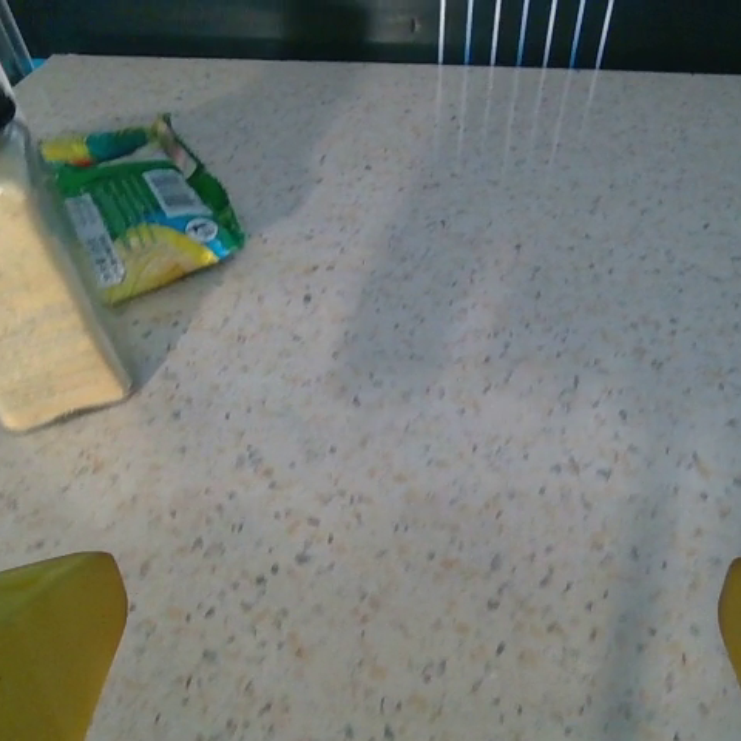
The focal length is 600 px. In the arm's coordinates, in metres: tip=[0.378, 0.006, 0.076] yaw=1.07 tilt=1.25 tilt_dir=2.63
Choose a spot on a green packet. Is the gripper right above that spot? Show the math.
Green packet: pixel (152, 215)
Going straight down, the gripper lands at: (410, 715)
Gap right in the image ~ -0.106 m
Gap up in the image ~ 0.168 m
Image right, in the arm's axes = (cos(yaw), sin(yaw)) = (cos(1.07), sin(1.07)) = (0.480, 0.877)
Image up, in the arm's axes = (-sin(yaw), cos(yaw)) = (-0.877, 0.480)
Move = gap right * image right + gap up * image up = -0.106 * (0.480, 0.877) + 0.168 * (-0.877, 0.480) = (-0.198, -0.012) m
New position = tip + move = (0.378, 0.006) + (-0.198, -0.012) = (0.180, -0.006) m
Distance to move = sqrt((-0.198)**2 + (-0.012)**2) = 0.198 m
Lined up (within 0.02 m)? 0.198 >= 0.02, so no
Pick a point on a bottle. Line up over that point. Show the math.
Bottle: pixel (3, 304)
Going straight down, the gripper lands at: (410, 715)
Gap right in the image ~ -0.113 m
Gap up in the image ~ 0.083 m
Image right, in the arm's axes = (cos(yaw), sin(yaw)) = (cos(1.07), sin(1.07)) = (0.480, 0.877)
Image up, in the arm's axes = (-sin(yaw), cos(yaw)) = (-0.877, 0.480)
Move = gap right * image right + gap up * image up = -0.113 * (0.480, 0.877) + 0.083 * (-0.877, 0.480) = (-0.127, -0.059) m
New position = tip + move = (0.378, 0.006) + (-0.127, -0.059) = (0.251, -0.053) m
Distance to move = sqrt((-0.127)**2 + (-0.059)**2) = 0.140 m
Lined up before the move (within 0.02 m)? 0.140 >= 0.02, so no
